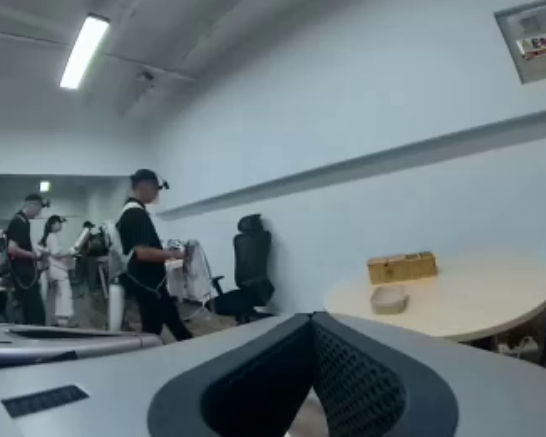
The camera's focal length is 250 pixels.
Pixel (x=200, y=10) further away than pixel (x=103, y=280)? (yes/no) no
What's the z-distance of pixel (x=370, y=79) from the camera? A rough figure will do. approximately 5 ft
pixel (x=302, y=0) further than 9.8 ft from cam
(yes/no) no
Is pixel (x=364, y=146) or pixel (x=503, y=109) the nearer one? pixel (x=503, y=109)
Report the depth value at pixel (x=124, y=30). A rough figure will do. approximately 7 ft
